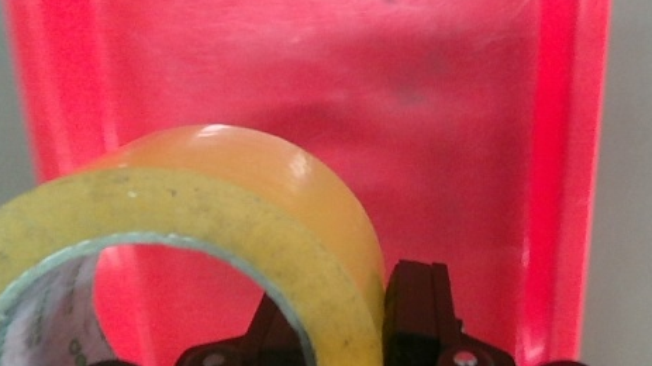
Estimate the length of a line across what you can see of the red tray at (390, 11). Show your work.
Real span ≈ 26.5 cm
Edge pixels: (19, 64), (598, 116)
Span in pixels = √((598 − 19)² + (116 − 64)²) = 581 px
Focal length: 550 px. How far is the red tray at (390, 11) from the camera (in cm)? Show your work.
Depth = focal length × real span / span in pixels = 550 × 26.5 / 581 = 25.1 cm
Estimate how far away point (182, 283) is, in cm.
30.2
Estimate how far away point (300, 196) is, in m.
0.132
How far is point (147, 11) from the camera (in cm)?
26.4
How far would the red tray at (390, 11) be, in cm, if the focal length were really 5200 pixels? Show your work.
Depth = focal length × real span / span in pixels = 5200 × 26.5 / 581 = 237.2 cm
